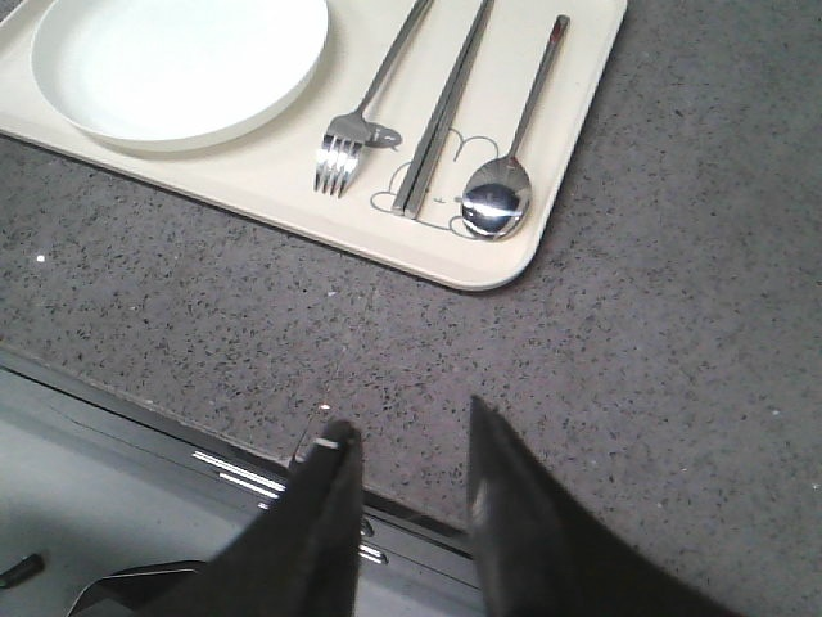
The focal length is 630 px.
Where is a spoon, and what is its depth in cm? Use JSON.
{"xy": [497, 189], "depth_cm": 34.4}
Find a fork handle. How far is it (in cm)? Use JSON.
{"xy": [380, 76], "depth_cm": 39.9}
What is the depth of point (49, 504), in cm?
109.8
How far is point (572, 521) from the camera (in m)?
0.079
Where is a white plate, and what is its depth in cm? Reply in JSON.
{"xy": [147, 73], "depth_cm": 40.5}
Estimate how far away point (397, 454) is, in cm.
28.9
